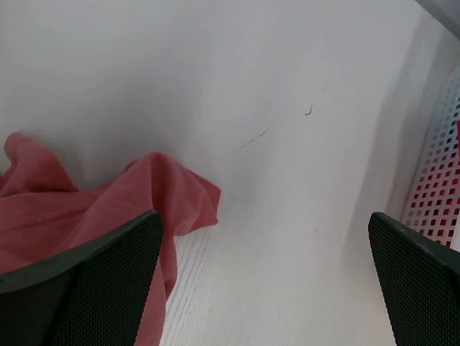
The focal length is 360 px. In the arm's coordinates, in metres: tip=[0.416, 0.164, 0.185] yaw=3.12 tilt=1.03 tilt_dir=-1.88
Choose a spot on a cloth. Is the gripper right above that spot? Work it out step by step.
Cloth: at (35, 216)
Where the gripper would land: (195, 213)
Gap right in the image ≈ -0.094 m
Gap up in the image ≈ -0.001 m
Image right, in the arm's axes = (cos(yaw), sin(yaw)) = (cos(3.12), sin(3.12)) = (-1.000, 0.022)
Image up, in the arm's axes = (-sin(yaw), cos(yaw)) = (-0.022, -1.000)
Move = gap right × image right + gap up × image up = -0.094 × (-1.000, 0.022) + (-0.001) × (-0.022, -1.000) = (0.094, -0.001) m
Goal = tip + move = (0.416, 0.164) + (0.094, -0.001) = (0.510, 0.163) m
Distance to move = √(0.094² + (-0.001)²) = 0.094 m
Lined up (within 0.02 m)? 0.094 ≥ 0.02, so no
